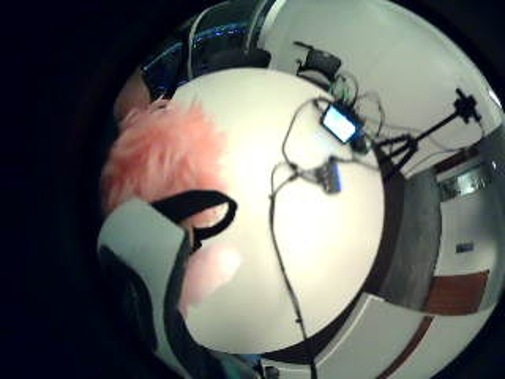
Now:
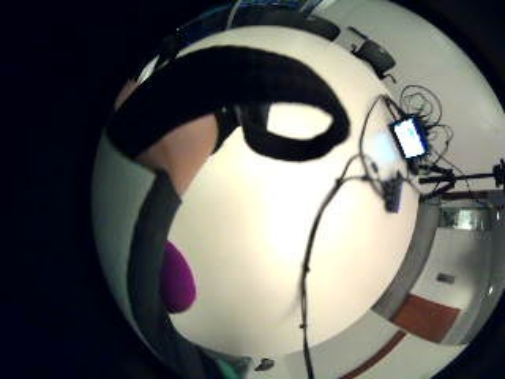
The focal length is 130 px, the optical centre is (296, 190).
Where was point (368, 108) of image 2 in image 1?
[293, 115]
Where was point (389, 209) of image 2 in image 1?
[329, 191]
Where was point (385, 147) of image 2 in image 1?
[316, 141]
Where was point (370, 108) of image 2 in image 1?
[295, 115]
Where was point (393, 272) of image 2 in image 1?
[373, 254]
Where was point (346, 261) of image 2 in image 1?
[286, 242]
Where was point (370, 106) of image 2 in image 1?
[295, 113]
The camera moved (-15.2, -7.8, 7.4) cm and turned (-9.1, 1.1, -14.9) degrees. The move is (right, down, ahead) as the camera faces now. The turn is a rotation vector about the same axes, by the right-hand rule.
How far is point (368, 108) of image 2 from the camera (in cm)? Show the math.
Same point in image 1: (293, 115)
Lens distortion: too large to triangulate
Estimated depth ≈ 28.7 cm
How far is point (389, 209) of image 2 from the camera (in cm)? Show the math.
Same point in image 1: (329, 191)
Lens distortion: too large to triangulate
Estimated depth ≈ 27.9 cm
